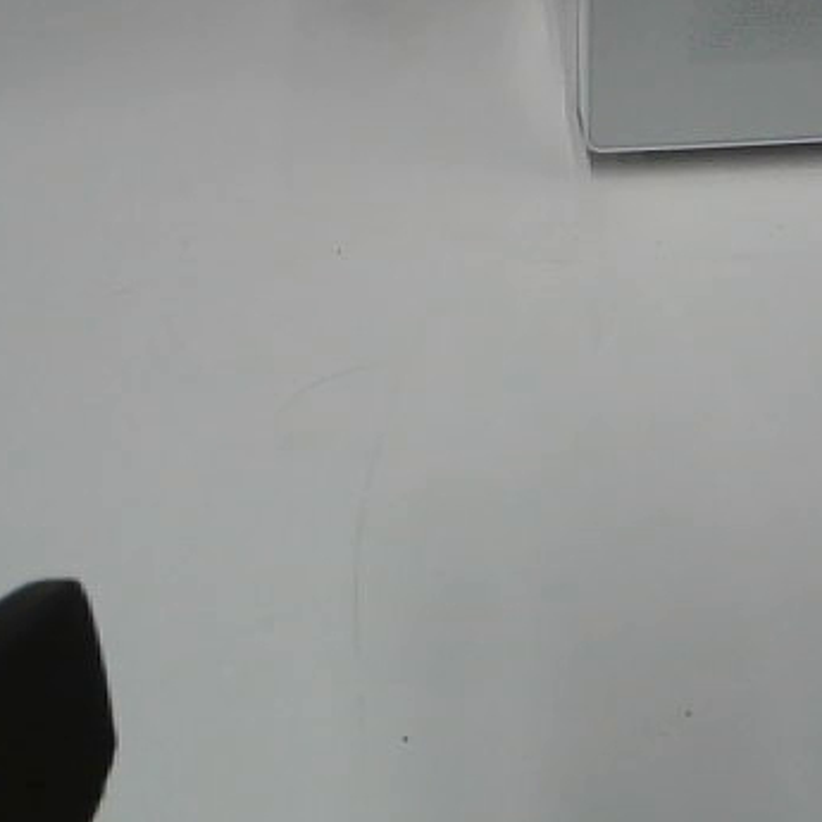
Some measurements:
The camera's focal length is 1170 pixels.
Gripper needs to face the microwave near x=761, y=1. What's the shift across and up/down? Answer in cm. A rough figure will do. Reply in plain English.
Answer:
8 cm to the right and 5 cm up to line up with the microwave.
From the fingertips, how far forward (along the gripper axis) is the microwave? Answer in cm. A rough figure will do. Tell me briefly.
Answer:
Around 41 cm forward.
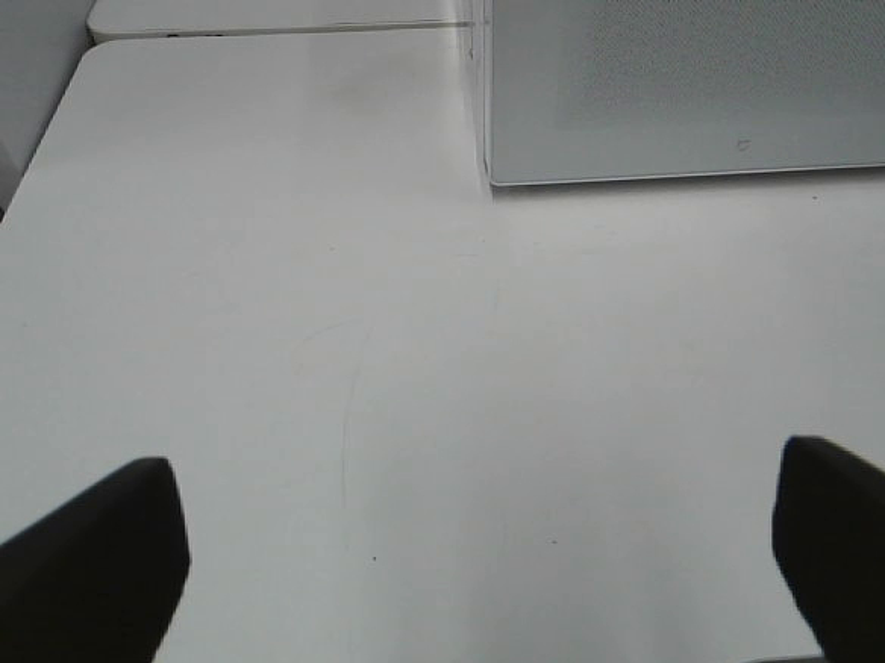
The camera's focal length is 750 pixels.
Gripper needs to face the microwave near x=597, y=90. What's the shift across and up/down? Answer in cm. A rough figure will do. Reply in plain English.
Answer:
8 cm to the right and 5 cm up to line up with the microwave.
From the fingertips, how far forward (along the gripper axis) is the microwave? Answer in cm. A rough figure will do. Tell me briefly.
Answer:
Around 41 cm forward.
